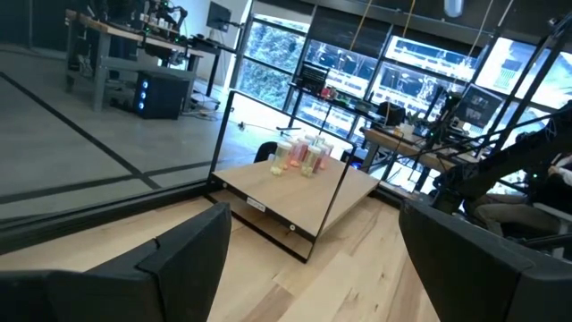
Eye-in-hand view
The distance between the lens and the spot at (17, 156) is 5.4 ft.
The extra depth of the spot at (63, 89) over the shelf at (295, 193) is 7.6 ft.
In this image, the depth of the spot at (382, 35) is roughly 12.0 ft.
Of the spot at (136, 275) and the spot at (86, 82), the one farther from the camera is the spot at (86, 82).
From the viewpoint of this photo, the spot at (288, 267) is 1.3 ft away.
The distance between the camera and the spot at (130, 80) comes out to 10.1 ft.
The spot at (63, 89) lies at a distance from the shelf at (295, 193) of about 10.8 ft.
